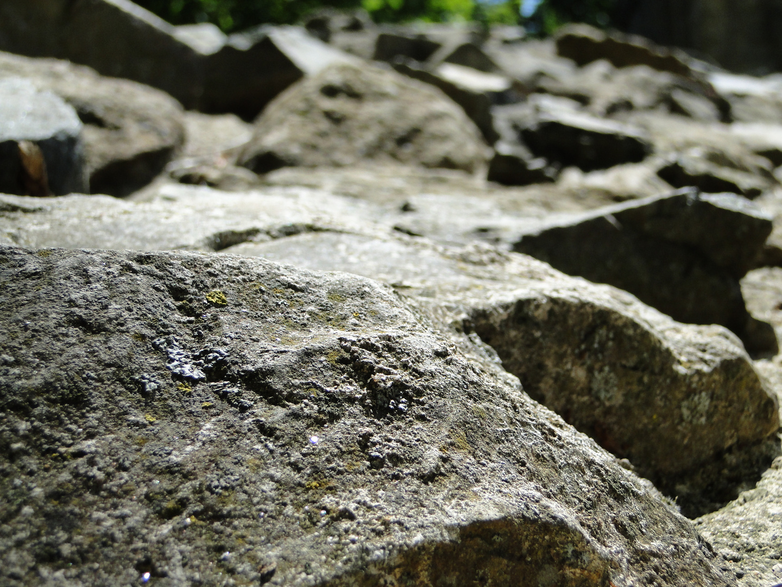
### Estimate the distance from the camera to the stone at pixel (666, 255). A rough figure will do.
53cm.

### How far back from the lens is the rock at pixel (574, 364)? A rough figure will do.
39cm.

